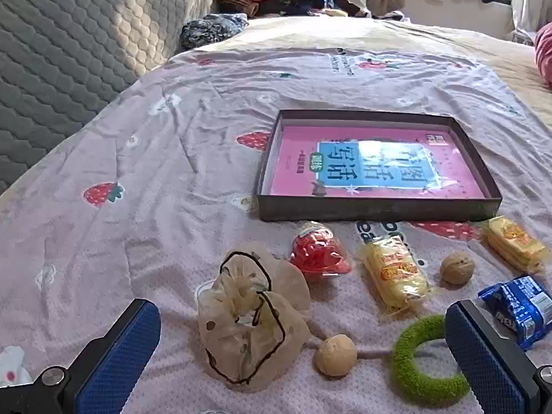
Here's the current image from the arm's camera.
the red candy pack at [318, 254] how wide
Answer in millimeters. No need to be exact. Spell it out.
Answer: forty-five millimetres
Which is at a greater distance from the camera, the dark shallow box or the red candy pack at [318, 254]?
Answer: the dark shallow box
Compute the norm of the vector from the red candy pack at [318, 254] to the green scrunchie at [437, 391]. Answer in millimeters. No need to be exact. Spell it out.
Answer: one hundred fifty-one millimetres
